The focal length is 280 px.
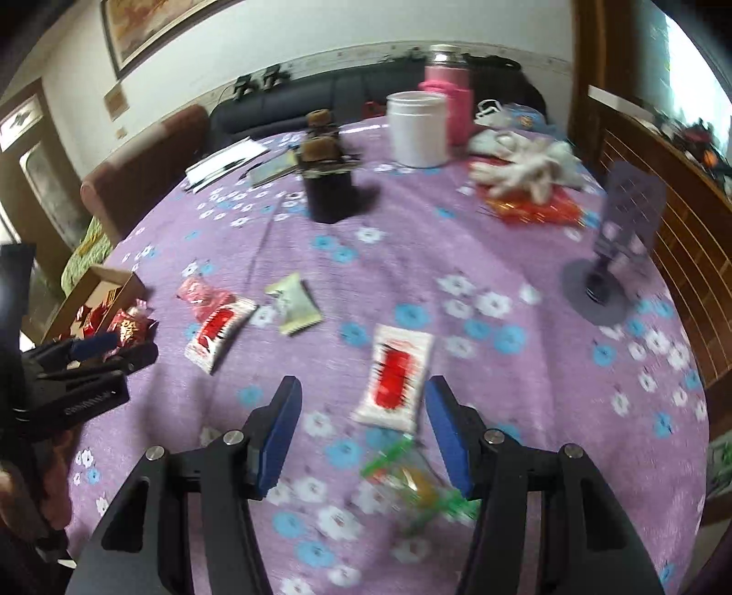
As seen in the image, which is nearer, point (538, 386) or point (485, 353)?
point (538, 386)

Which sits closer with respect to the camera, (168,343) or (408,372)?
(408,372)

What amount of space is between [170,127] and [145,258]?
57.03 inches

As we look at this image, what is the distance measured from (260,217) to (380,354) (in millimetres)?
260

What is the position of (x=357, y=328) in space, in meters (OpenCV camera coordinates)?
(-0.005, 0.016, 0.216)

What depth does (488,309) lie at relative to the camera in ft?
0.68

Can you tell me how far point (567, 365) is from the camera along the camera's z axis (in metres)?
0.17

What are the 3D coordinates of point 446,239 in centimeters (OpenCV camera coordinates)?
(7.7, -6.4, 24.9)

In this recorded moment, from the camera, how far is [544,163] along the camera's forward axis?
253 mm

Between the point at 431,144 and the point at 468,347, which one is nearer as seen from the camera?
the point at 468,347

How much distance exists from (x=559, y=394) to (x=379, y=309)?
0.15 m

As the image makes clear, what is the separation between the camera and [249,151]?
0.54 metres

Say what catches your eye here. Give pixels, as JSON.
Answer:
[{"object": "green-trimmed clear candy wrapper", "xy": [418, 484]}]

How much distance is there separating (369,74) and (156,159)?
120.9 cm

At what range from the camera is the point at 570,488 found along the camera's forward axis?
0.05 meters

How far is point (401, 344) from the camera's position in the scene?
19.3 cm

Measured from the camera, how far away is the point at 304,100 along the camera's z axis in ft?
3.63

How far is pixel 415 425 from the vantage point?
16.4 centimetres
